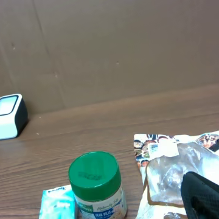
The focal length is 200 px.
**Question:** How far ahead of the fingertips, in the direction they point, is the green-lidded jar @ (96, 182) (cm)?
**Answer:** 9.9

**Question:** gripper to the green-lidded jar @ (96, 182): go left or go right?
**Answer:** right

